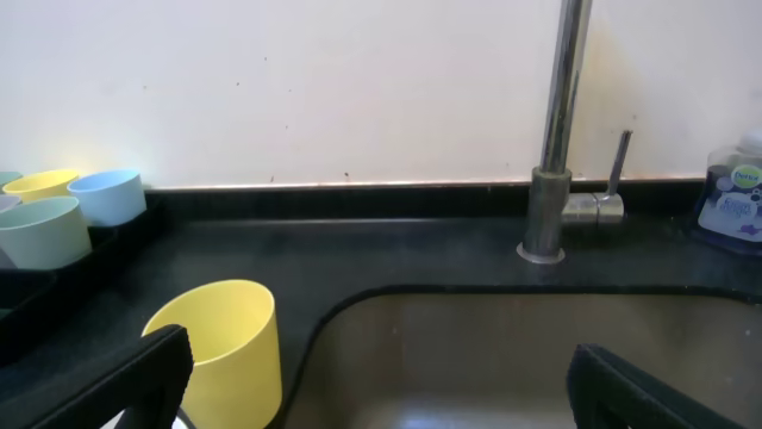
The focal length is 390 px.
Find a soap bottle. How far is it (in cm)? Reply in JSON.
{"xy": [732, 196], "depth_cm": 43.6}
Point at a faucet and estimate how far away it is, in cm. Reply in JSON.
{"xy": [554, 131], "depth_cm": 38.7}
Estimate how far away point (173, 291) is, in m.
0.407
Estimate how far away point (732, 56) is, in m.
0.458
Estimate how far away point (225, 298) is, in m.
0.266
